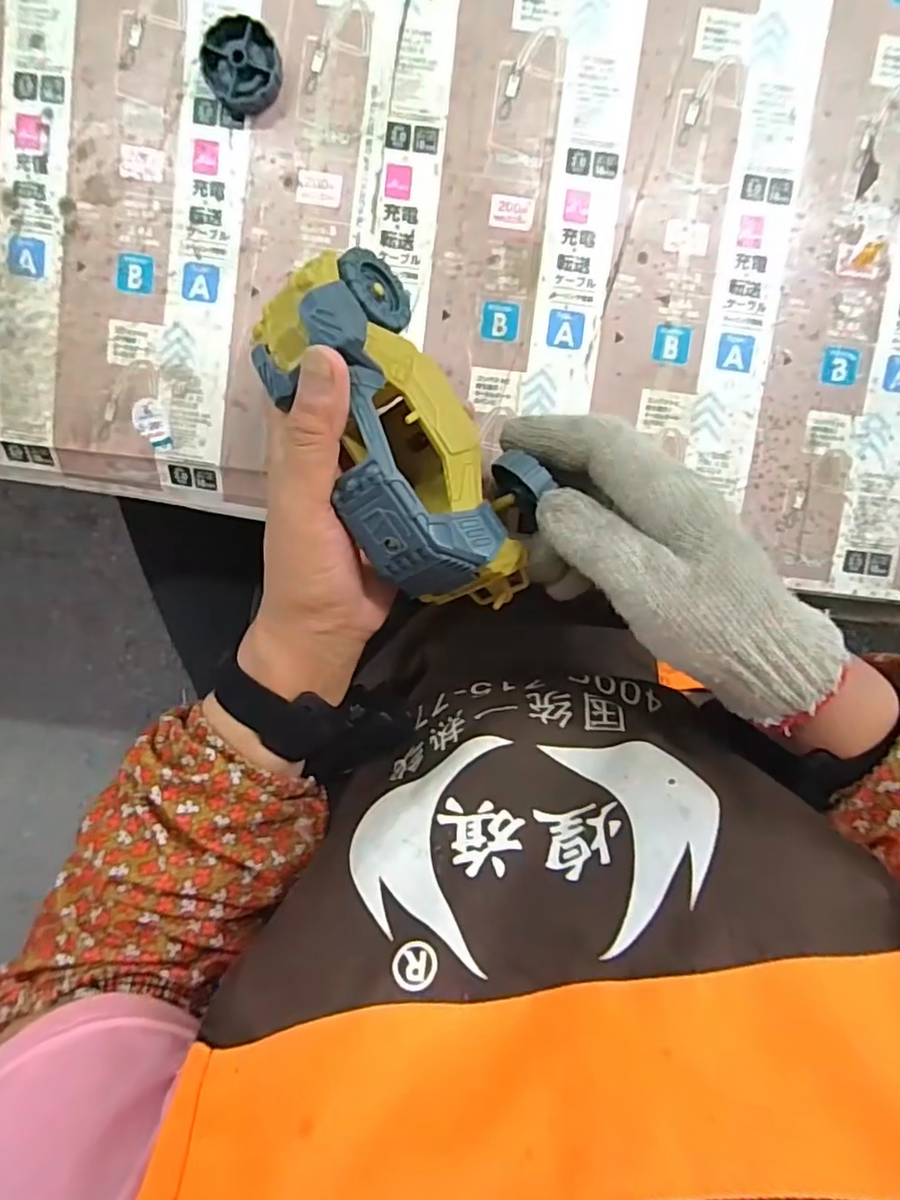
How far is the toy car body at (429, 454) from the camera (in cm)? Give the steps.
Edges: (313, 257), (499, 607)
Real size ~ 18.3 cm
Size in pixels = sqrt((499 - 313)**2 + (607 - 257)**2) = 396 px
Focal length ~ 620 px
Distance from the camera = focal length * real size / size in pixels = 620 * 18.3 / 396 = 28.7 cm
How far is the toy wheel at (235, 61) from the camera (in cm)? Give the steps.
Edges: (240, 13), (240, 122)
Real size ~ 5.5 cm
Size in pixels = 122 - 13 = 109 px
Distance from the camera = focal length * real size / size in pixels = 620 * 5.5 / 109 = 31.3 cm
